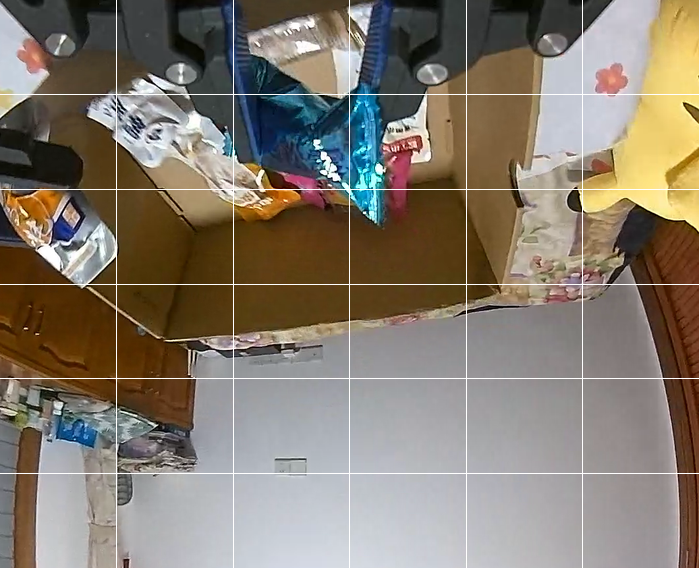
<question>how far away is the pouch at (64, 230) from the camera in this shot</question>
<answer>In camera coordinates, the pouch at (64, 230) has a depth of 12.6 cm.</answer>
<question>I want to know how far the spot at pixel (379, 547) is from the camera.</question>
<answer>Measured from the camera, the spot at pixel (379, 547) is 159.5 cm away.</answer>
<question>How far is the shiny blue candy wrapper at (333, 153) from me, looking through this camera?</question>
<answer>Seen from the camera, the shiny blue candy wrapper at (333, 153) lies at a depth of 10.0 cm.</answer>
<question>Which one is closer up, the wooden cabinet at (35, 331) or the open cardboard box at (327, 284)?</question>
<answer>The nearer to the camera, of the wooden cabinet at (35, 331) and the open cardboard box at (327, 284), is the open cardboard box.</answer>
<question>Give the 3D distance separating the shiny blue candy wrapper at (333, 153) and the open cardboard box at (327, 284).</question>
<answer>The actual distance between the shiny blue candy wrapper at (333, 153) and the open cardboard box at (327, 284) is close to 24.3 cm.</answer>
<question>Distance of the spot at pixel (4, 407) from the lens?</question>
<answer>The z-distance from the camera to the spot at pixel (4, 407) is 113.0 cm.</answer>
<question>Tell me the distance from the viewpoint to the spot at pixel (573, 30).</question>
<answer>From where the picture was taken, the spot at pixel (573, 30) is about 5.9 cm away.</answer>
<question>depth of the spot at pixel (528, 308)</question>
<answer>The depth of the spot at pixel (528, 308) is 198.0 cm.</answer>
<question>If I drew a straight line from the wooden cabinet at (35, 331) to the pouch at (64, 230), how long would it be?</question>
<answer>Measured in 3D, the distance from the wooden cabinet at (35, 331) to the pouch at (64, 230) is 144.6 cm.</answer>
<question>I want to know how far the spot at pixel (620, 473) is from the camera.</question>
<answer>The z-distance from the camera to the spot at pixel (620, 473) is 146.1 cm.</answer>
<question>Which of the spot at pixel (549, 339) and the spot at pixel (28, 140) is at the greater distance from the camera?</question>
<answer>Ranking the spot at pixel (549, 339) and the spot at pixel (28, 140) by depth, the farther comes out as the spot at pixel (549, 339).</answer>
